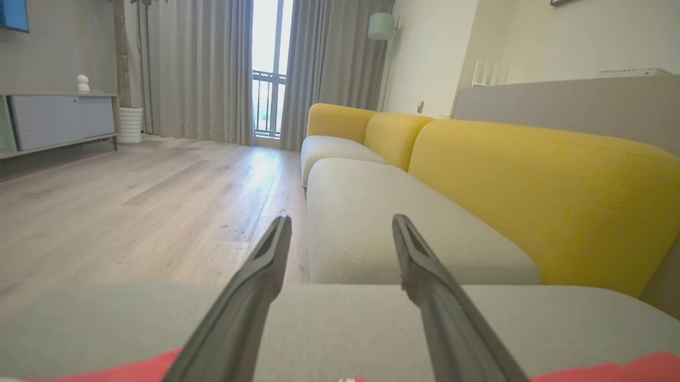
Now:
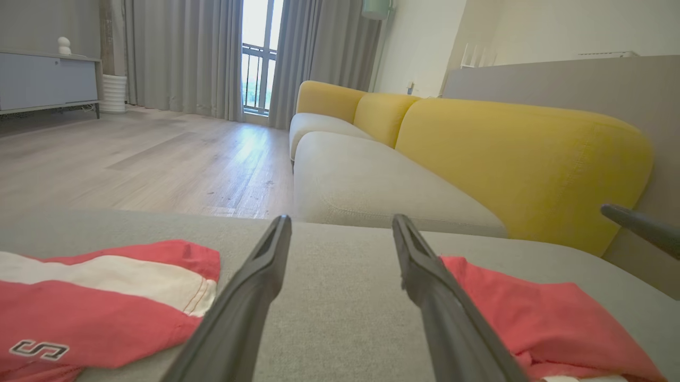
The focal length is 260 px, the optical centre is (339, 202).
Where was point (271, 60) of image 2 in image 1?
[280, 85]
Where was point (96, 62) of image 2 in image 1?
[113, 97]
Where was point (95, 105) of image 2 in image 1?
[113, 137]
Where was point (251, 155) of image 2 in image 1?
[264, 181]
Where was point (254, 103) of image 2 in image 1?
[265, 126]
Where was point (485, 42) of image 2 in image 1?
[495, 59]
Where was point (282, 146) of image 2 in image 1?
[294, 169]
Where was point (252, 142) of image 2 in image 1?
[264, 167]
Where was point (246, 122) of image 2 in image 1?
[258, 146]
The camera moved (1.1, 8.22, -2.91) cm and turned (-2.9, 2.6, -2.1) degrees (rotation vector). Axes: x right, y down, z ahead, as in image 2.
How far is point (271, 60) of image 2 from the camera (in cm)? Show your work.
In image 1: (280, 85)
Lens distortion: small
Without the rotation = (280, 85) rotated by (2.9, -2.6, 2.1) degrees = (271, 65)
Shift in y = 65 − 60 = 5 px, too small to triangulate
Depth ≈ 340.0 cm
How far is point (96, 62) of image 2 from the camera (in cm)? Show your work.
In image 1: (113, 97)
Lens distortion: too large to triangulate
Depth ≈ 208.7 cm
